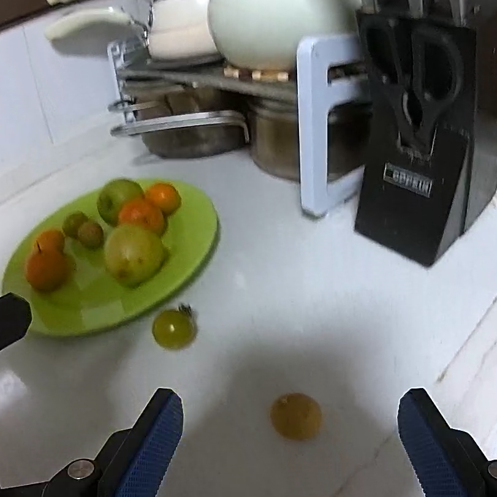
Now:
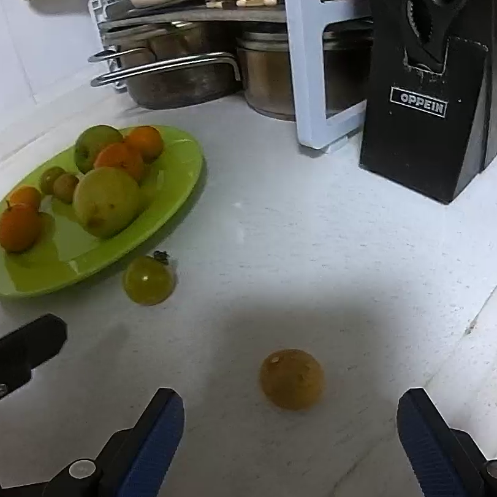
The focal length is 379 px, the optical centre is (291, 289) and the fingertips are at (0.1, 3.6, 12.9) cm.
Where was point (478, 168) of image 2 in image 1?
[458, 233]
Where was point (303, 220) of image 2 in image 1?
[304, 277]
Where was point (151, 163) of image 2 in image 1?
[169, 217]
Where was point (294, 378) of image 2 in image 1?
[299, 415]
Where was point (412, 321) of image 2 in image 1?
[393, 369]
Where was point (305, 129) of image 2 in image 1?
[308, 197]
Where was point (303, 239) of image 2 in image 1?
[304, 294]
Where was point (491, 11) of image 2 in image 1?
[474, 101]
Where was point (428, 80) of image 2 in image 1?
[417, 162]
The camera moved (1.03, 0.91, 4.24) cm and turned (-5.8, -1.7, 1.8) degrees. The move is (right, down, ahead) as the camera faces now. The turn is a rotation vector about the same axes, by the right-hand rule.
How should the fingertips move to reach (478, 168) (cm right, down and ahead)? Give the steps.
Same point in image 1: (458, 233)
Lens distortion: too large to triangulate
Depth ≈ 25.6 cm
Right of the camera ≈ 14.5 cm
Down from the camera ≈ -9.4 cm
From the fingertips = (right, down, depth) - fingertips = (14.5, -9.4, 25.6) - (0.1, 3.6, 12.9) = (14.4, -13.0, 12.7) cm
If I closed now, would that point be between the fingertips? no
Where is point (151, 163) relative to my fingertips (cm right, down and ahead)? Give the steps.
Same point in image 1: (169, 217)
Lens distortion: too large to triangulate
Depth ≈ 30.0 cm
Right of the camera ≈ -12.2 cm
Down from the camera ≈ -11.0 cm
From the fingertips = (right, down, depth) - fingertips = (-12.2, -11.0, 30.0) - (0.1, 3.6, 12.9) = (-12.3, -14.6, 17.1) cm
If I closed now, would that point be between the fingertips? no
